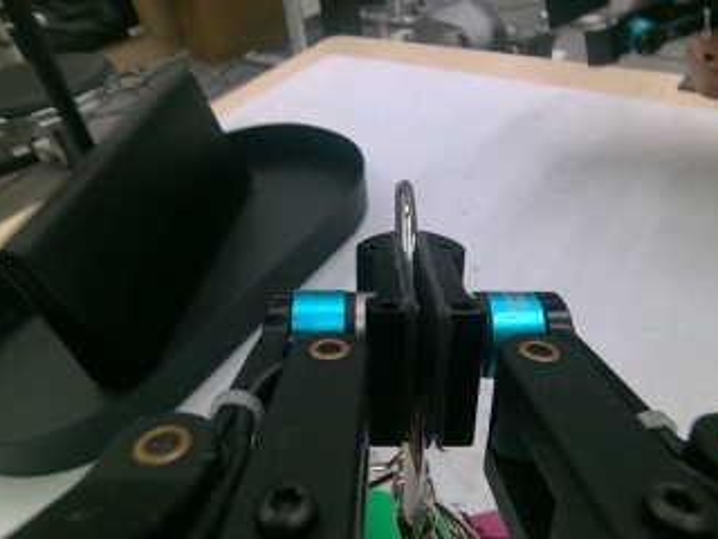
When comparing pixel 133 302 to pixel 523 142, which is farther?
pixel 523 142

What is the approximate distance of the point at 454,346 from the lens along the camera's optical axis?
0.265 ft

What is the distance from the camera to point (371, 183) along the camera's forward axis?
0.374 metres

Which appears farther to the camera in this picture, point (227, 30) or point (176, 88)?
point (227, 30)

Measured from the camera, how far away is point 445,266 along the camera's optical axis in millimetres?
98

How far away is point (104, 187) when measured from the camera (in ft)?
0.787

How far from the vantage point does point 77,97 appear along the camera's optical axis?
3.118 ft

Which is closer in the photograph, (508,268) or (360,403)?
(360,403)

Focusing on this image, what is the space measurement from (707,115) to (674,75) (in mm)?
114

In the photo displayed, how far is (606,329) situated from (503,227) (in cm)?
9.5

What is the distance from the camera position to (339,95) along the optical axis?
50.2 cm

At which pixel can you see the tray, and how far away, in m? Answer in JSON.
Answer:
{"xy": [23, 414], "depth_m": 0.248}

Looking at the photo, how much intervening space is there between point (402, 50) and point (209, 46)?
2.051 m

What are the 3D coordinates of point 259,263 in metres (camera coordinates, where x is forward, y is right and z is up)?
(0.318, -0.065, 0.004)

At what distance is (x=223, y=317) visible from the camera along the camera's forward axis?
0.247 meters

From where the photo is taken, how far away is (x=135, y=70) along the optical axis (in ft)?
8.101

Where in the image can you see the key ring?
[404,221]

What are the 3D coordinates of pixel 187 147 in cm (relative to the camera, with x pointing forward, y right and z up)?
(30.9, -10.9, 7.7)

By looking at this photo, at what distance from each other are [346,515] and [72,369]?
0.892ft
